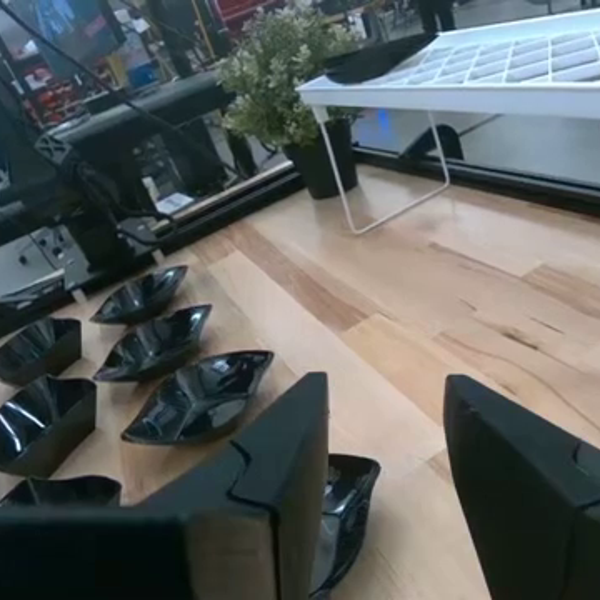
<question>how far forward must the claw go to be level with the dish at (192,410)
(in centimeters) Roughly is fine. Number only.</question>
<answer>21</answer>
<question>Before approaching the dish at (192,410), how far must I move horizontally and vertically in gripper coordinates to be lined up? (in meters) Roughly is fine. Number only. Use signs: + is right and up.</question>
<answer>-0.11, -0.14</answer>
